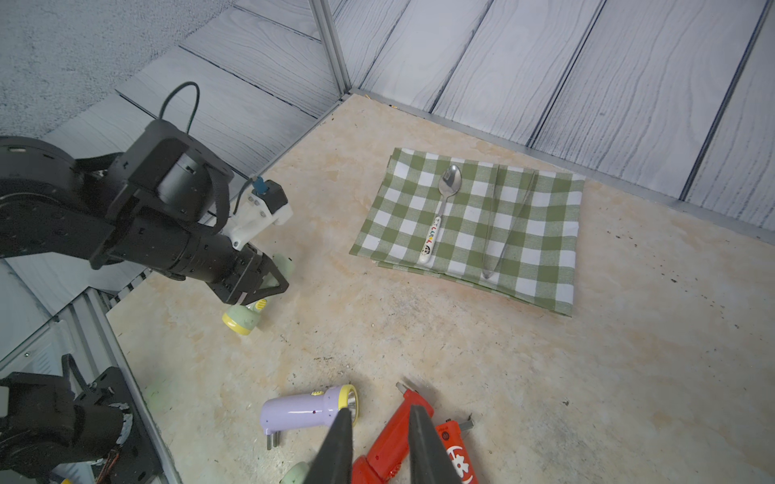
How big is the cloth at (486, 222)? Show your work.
Real size ≈ 30.7 cm
Edge pixels: (377, 194), (575, 245)
Size in the image = √((575 − 377)² + (245 − 194)²) = 204 px
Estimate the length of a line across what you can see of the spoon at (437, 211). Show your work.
Real size ≈ 15.3 cm
Edge pixels: (421, 251), (457, 166)
Size in the image = √((457 − 421)² + (251 − 166)²) = 92 px
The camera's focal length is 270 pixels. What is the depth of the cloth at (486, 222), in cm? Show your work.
Depth = focal length × real size ÷ size in the image = 270 × 30.7 ÷ 204 = 40.6 cm
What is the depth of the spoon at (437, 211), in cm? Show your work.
Depth = focal length × real size ÷ size in the image = 270 × 15.3 ÷ 92 = 44.9 cm
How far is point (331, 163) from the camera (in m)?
0.570
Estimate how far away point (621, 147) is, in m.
0.404
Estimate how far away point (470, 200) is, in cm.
44.3
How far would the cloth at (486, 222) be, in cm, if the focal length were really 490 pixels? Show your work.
Depth = focal length × real size ÷ size in the image = 490 × 30.7 ÷ 204 = 73.7 cm
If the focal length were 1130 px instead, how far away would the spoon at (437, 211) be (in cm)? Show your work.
Depth = focal length × real size ÷ size in the image = 1130 × 15.3 ÷ 92 = 187.9 cm
